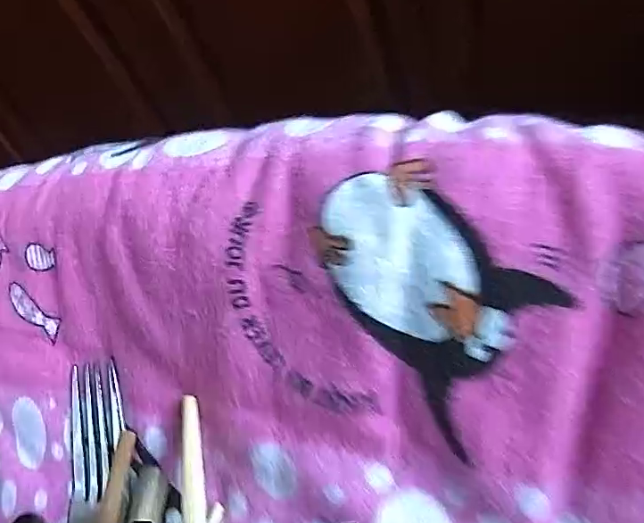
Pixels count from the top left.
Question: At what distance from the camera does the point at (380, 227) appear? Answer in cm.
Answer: Around 11.6 centimetres.

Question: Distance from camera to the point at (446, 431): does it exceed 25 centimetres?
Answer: nope

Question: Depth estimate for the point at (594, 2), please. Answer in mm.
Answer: 610 millimetres.

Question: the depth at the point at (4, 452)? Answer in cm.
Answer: Roughly 16.2 centimetres from the viewpoint.

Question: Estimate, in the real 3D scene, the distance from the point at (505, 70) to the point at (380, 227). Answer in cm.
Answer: Around 72.4 centimetres.

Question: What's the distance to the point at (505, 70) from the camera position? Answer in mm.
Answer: The camera is 735 millimetres from the point at (505, 70).

